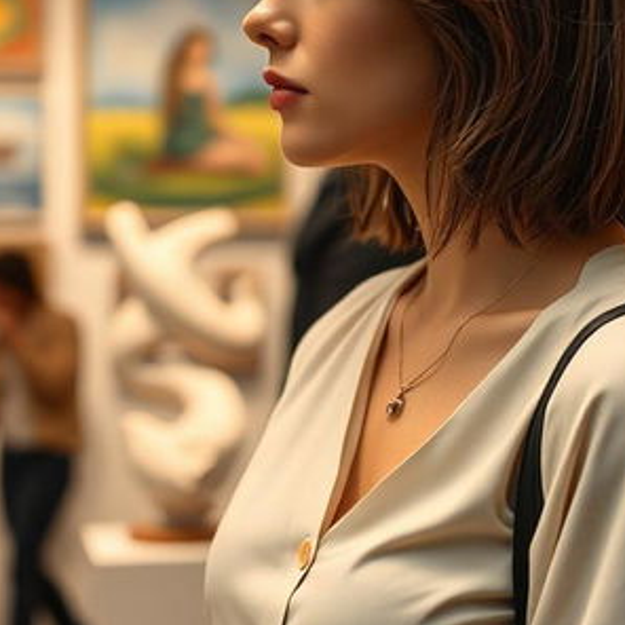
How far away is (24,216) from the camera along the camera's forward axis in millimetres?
7758

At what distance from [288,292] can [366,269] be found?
4456 mm

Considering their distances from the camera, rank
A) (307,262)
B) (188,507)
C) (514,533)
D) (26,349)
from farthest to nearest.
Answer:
(26,349) → (188,507) → (307,262) → (514,533)

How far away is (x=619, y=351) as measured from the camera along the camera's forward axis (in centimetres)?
129

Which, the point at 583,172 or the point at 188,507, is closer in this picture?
the point at 583,172

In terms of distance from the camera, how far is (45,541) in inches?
296

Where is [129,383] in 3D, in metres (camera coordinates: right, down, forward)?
(-0.46, 0.18, 4.95)

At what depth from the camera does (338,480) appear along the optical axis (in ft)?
4.99

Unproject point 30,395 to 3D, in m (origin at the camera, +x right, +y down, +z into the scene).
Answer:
(-1.07, 0.32, 7.44)

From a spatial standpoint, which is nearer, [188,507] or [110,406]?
[188,507]

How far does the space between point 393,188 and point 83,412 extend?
6.09 m

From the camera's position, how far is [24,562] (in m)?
7.44

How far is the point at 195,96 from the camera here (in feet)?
25.6

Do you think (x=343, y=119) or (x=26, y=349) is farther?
(x=26, y=349)

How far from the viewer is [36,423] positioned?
7.45m

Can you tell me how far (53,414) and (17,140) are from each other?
3.71ft

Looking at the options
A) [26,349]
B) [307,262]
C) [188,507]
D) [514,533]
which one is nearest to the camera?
[514,533]

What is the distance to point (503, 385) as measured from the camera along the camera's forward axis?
138 centimetres

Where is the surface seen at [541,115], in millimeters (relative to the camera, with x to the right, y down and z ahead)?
(171, -147, 1439)

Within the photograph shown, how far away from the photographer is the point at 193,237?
4.88m

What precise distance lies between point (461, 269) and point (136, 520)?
21.0 ft

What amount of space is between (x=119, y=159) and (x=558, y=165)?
6.42 meters

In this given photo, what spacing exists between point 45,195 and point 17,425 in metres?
0.95
